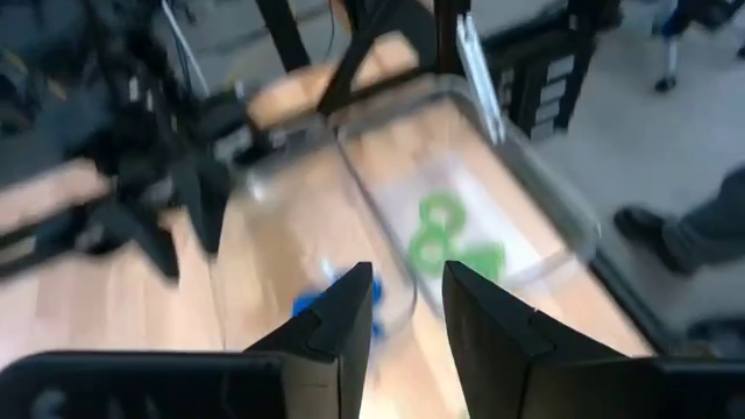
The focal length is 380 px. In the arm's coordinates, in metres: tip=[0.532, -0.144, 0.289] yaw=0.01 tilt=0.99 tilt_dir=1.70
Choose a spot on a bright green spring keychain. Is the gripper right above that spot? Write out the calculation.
Bright green spring keychain: pixel (433, 246)
Going straight down, the gripper lands: below the image
Offset right in the image ≈ 0.005 m
Offset up in the image ≈ 0.172 m
Image right, in the arm's axes = (cos(yaw), sin(yaw)) = (cos(0.01), sin(0.01)) = (1.000, 0.010)
Image up, in the arm's axes = (-sin(yaw), cos(yaw)) = (-0.010, 1.000)
Move = offset right × image right + offset up × image up = 0.005 × (1.000, 0.010) + 0.172 × (-0.010, 1.000) = (0.003, 0.172) m
Target = tip + move = (0.532, -0.144) + (0.003, 0.172) = (0.535, 0.028) m
Length of the move = √(0.003² + 0.172²) = 0.172 m
Lined up (within 0.02 m)? 0.172 ≥ 0.02, so no
